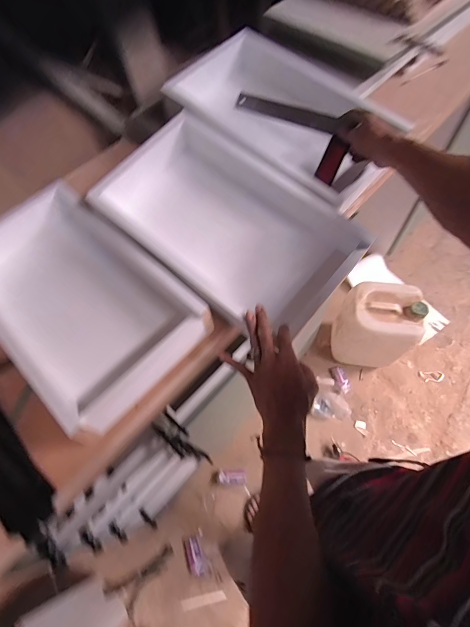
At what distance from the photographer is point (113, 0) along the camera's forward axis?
128.2 centimetres

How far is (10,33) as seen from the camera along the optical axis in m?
1.11

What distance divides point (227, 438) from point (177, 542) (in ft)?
1.32

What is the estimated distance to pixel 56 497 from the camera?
1.629ft

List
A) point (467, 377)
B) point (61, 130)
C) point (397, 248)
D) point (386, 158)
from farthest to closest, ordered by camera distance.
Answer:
point (397, 248)
point (467, 377)
point (61, 130)
point (386, 158)

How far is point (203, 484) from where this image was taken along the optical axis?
132.2cm

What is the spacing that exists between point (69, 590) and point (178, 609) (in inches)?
15.15

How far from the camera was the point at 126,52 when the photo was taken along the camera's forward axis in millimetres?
1410

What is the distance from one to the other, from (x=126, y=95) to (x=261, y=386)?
1.57 meters

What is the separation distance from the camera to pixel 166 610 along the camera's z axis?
118.0cm

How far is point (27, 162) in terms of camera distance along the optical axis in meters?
1.28

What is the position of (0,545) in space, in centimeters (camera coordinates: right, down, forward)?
(-33.2, 32.9, 47.5)

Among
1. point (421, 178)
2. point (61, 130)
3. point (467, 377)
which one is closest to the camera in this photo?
point (421, 178)

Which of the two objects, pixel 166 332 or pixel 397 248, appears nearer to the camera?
pixel 166 332

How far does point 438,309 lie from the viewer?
65.99 inches

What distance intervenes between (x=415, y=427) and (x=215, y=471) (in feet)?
2.81

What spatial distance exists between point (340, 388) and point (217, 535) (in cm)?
75.9

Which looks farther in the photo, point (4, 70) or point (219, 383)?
point (4, 70)

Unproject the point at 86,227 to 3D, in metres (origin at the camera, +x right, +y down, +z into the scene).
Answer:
(-0.310, -0.180, 0.698)

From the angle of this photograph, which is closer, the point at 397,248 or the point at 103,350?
the point at 103,350

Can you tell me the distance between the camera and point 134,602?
46.57 inches

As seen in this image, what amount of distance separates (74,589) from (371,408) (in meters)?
1.30

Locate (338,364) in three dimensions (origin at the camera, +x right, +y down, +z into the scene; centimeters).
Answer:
(47.2, 23.1, 152.8)
